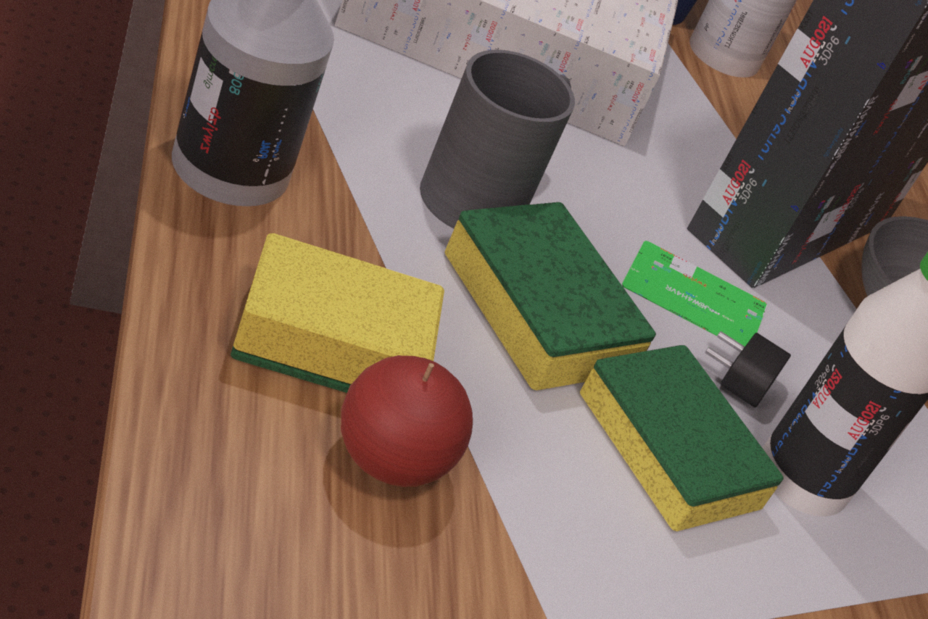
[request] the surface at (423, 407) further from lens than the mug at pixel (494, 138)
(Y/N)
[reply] N
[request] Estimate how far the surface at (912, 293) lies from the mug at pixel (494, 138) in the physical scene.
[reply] 24.7 cm
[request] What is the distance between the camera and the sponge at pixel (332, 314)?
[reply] 76.9 cm
